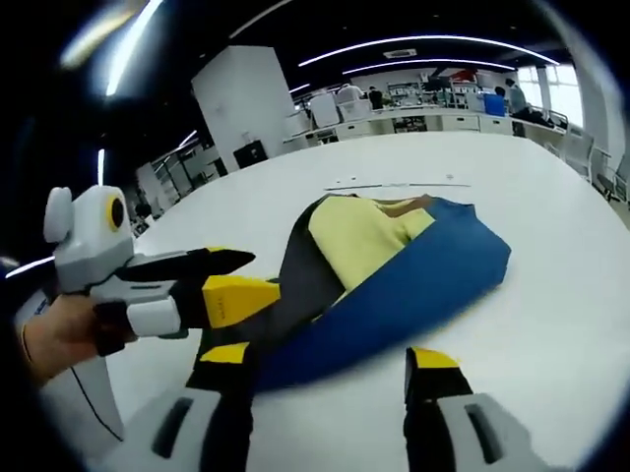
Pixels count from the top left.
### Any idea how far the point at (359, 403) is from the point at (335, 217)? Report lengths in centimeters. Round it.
19 cm.

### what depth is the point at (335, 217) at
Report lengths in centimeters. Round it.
23 cm.

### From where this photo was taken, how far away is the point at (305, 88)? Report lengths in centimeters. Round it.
469 cm.

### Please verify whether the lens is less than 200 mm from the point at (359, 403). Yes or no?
Yes.

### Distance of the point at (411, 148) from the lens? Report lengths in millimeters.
536 mm.

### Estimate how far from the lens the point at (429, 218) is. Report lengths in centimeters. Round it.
23 cm.

